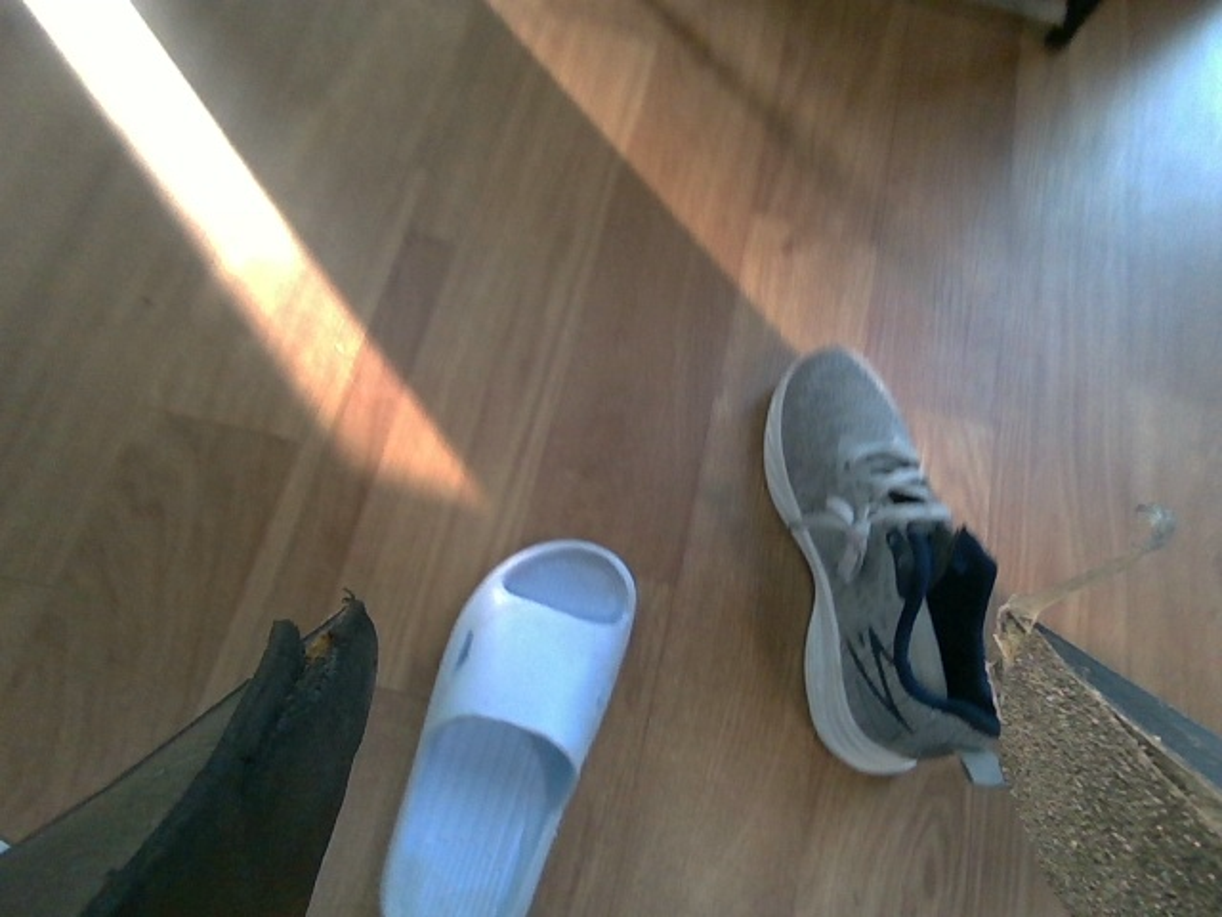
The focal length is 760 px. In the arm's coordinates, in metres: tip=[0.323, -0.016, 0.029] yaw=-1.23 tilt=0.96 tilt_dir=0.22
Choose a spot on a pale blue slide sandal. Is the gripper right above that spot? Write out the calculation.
Pale blue slide sandal: pixel (501, 726)
Going straight down, the gripper lands at: (497, 771)
Error right in the image ≈ 0.000 m
Error up in the image ≈ 0.023 m
Image right, in the arm's axes = (cos(yaw), sin(yaw)) = (cos(-1.23), sin(-1.23)) = (0.334, -0.942)
Image up, in the arm's axes = (-sin(yaw), cos(yaw)) = (0.942, 0.334)
Move = error right × image right + error up × image up = 0.000 × (0.334, -0.942) + 0.023 × (0.942, 0.334) = (0.022, 0.008) m
Goal = tip + move = (0.323, -0.016) + (0.022, 0.008) = (0.345, -0.008) m
Length of the move = √(0.022² + 0.008²) = 0.023 m
Lined up (within 0.02 m)? 0.023 ≥ 0.02, so no
